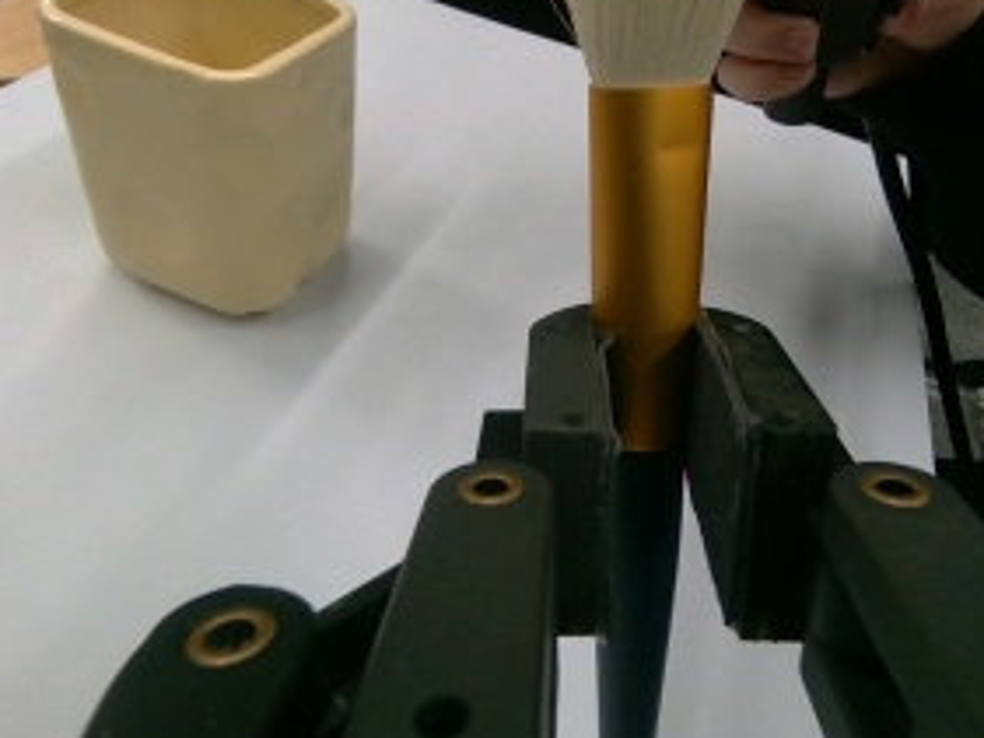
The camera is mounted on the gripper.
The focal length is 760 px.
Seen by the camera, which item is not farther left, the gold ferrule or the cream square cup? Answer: The gold ferrule.
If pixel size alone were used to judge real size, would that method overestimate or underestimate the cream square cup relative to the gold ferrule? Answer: Underestimate.
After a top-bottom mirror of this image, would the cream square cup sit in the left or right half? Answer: Left.
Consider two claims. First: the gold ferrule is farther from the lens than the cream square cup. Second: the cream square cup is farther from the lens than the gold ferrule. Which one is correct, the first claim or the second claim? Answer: The second claim.
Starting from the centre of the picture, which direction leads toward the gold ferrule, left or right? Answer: Right.
